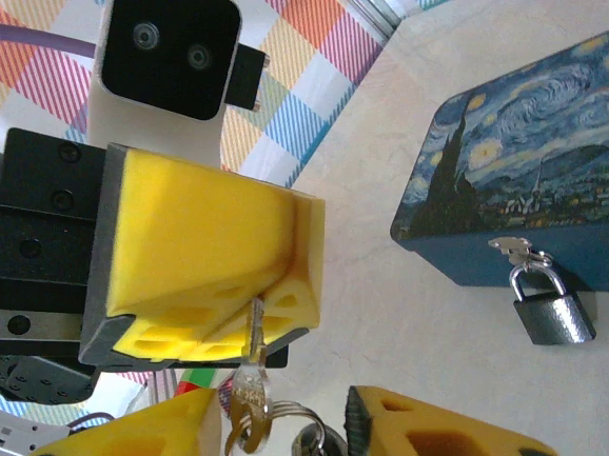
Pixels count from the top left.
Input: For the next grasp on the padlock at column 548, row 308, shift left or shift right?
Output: To bring the tool in line with the padlock at column 548, row 308, nudge it right.
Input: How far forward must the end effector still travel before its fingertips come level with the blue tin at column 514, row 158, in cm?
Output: Along the gripper's pointing direction, the blue tin at column 514, row 158 lies ahead of the fingertips by 16.8 centimeters.
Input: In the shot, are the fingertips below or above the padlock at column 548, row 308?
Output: The fingertips appear below the padlock at column 548, row 308 in the shot.
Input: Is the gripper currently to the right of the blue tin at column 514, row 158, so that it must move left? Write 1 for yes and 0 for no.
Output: 0
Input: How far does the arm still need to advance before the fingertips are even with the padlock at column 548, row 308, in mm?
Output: The axial distance from the jaws to the padlock at column 548, row 308 is 123 millimeters.
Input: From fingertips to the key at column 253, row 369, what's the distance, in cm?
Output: Distance from the claw tips to the key at column 253, row 369 is estimated at 1.4 centimeters.
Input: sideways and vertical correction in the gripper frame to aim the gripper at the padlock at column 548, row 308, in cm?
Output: The alignment correction needed for the padlock at column 548, row 308 in gripper coordinates is 14.7 centimeters right and 5.4 centimeters down.
